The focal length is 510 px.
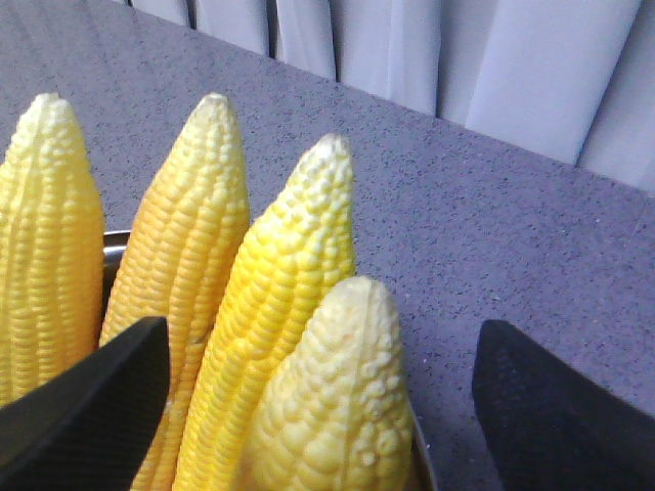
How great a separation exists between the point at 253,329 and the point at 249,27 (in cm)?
49.4

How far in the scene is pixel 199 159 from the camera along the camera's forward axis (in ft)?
0.553

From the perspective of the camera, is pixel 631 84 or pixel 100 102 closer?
pixel 631 84

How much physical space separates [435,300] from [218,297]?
20.9 centimetres

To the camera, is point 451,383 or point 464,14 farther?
point 464,14

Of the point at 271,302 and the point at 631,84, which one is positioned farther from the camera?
the point at 631,84

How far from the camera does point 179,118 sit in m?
0.512

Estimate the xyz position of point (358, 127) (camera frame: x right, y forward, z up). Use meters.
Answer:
(0.031, 0.488, 0.099)

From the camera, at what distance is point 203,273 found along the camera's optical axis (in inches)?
6.97

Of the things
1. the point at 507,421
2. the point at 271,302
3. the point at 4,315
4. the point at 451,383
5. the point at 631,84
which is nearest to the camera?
the point at 507,421

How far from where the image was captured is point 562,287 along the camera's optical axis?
357 mm

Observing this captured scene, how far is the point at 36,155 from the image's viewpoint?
165 mm

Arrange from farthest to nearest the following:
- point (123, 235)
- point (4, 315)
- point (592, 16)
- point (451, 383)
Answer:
1. point (592, 16)
2. point (451, 383)
3. point (123, 235)
4. point (4, 315)

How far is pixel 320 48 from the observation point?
0.523 metres

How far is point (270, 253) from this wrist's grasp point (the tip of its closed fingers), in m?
0.040

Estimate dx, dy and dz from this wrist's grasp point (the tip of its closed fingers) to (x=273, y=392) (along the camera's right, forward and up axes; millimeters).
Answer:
(-13, 1, -9)

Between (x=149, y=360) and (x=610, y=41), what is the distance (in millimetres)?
369

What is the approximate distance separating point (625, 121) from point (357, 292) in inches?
14.81

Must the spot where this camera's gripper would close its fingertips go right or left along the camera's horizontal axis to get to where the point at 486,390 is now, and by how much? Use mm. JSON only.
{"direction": "right", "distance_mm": 33}

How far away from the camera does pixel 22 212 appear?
16.7 cm

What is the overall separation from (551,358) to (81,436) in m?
0.082

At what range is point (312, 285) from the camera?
148mm

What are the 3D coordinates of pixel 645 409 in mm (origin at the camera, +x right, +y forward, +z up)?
(187, 300, -107)

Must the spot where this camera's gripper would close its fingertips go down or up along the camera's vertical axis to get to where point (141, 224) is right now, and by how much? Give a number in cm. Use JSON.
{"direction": "up", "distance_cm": 3.2}

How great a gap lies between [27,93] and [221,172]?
1.635 ft

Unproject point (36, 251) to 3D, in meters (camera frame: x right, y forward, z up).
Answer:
(-0.097, 0.171, -0.007)

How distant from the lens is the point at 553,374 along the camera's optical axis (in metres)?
0.090
